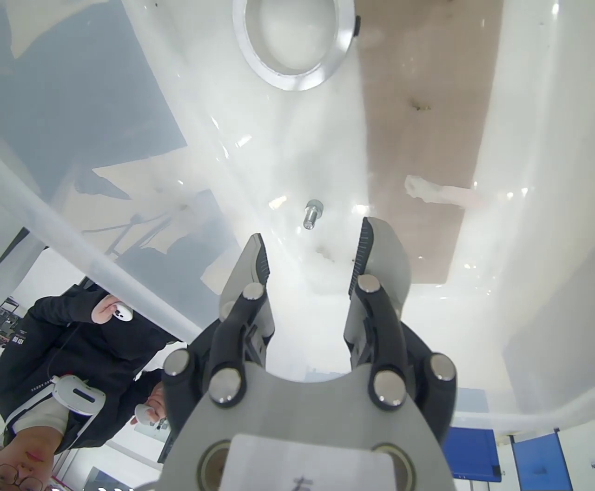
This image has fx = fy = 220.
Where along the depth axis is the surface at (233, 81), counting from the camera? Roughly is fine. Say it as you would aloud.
One hundred fourteen millimetres
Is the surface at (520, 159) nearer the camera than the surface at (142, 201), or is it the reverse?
The surface at (142, 201)
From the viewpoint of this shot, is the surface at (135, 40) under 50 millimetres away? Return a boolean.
False
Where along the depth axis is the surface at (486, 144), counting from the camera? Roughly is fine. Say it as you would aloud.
One hundred sixteen millimetres
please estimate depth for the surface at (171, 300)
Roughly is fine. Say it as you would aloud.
One hundred one millimetres
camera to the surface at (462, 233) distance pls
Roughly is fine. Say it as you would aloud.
One hundred fifty-eight millimetres
